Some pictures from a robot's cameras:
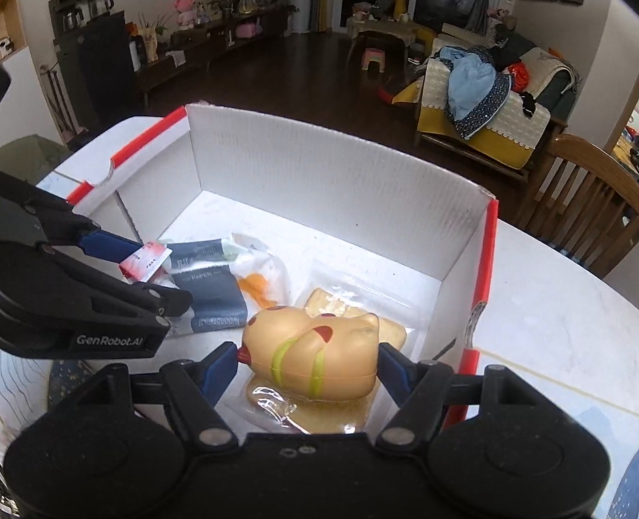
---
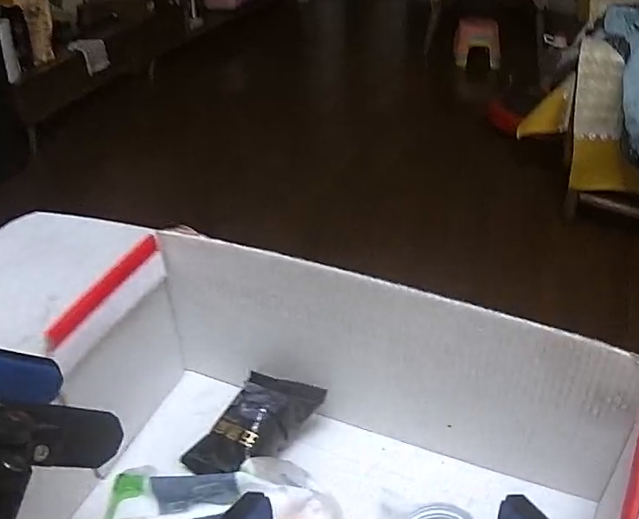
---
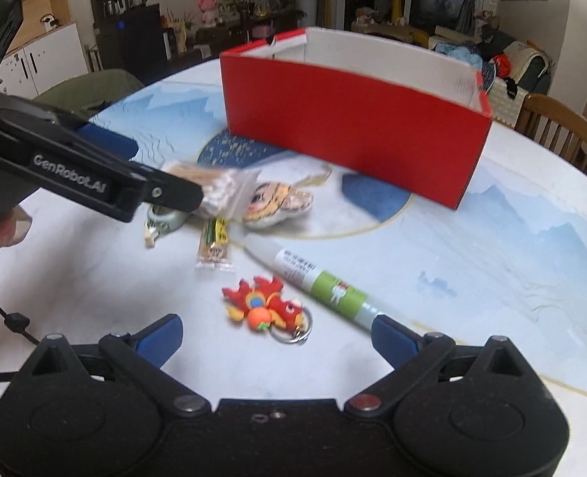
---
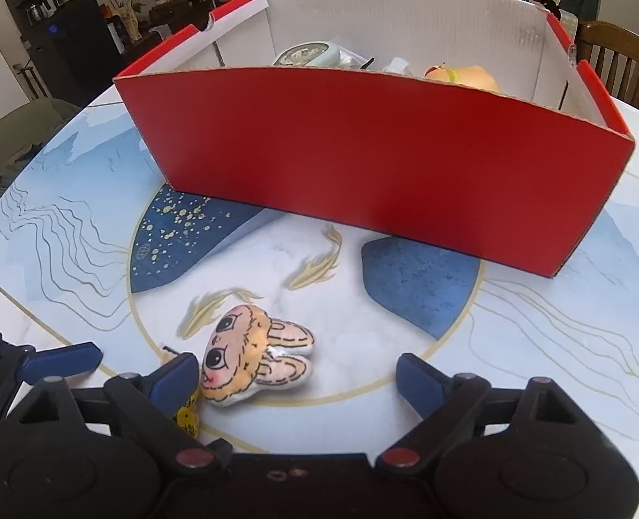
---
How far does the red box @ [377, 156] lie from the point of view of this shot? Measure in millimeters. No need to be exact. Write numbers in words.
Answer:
One hundred sixty millimetres
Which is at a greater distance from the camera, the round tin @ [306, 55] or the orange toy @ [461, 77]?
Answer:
The round tin
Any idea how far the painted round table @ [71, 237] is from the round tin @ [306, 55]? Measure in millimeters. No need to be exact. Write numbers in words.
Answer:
Two hundred fifty millimetres
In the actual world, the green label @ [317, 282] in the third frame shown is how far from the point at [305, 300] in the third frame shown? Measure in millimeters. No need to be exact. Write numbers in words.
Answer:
Eighteen millimetres
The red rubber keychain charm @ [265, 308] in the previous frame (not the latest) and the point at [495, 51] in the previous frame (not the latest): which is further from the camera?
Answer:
The point at [495, 51] in the previous frame (not the latest)
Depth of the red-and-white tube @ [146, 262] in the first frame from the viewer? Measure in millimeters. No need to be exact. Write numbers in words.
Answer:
One hundred seventy-five millimetres
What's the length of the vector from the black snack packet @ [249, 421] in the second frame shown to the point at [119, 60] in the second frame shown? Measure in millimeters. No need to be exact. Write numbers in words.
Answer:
Two thousand eight hundred thirty-six millimetres
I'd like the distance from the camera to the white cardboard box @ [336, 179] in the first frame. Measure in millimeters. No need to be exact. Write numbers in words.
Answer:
Two hundred forty-eight millimetres
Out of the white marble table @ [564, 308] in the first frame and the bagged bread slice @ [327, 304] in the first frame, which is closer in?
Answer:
The bagged bread slice
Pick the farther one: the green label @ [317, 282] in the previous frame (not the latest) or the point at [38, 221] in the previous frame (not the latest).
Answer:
The point at [38, 221] in the previous frame (not the latest)
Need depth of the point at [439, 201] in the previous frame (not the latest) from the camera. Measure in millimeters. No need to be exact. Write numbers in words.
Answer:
Two hundred seventy-five millimetres
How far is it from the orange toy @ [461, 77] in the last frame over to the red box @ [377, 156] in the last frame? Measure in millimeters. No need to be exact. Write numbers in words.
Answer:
Ninety millimetres
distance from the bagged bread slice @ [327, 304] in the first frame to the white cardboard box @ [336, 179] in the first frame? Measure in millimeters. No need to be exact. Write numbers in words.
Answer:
One hundred one millimetres
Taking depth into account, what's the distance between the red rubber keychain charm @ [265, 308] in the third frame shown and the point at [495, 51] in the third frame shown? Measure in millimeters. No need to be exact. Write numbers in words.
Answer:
Two thousand three hundred ninety-seven millimetres
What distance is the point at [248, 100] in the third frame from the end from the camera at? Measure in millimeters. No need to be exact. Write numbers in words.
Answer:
Two thousand seven hundred seventy-two millimetres
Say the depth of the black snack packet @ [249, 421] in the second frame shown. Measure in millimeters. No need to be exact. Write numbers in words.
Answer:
Three hundred forty-six millimetres
